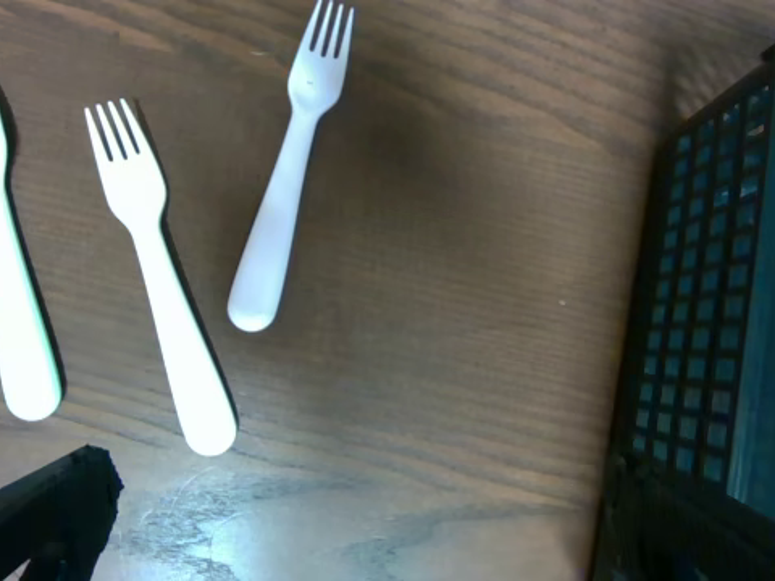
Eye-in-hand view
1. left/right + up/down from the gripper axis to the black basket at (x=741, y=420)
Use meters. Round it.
Right 0.13 m and down 0.05 m.
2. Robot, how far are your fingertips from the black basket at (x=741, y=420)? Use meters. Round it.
0.16 m.
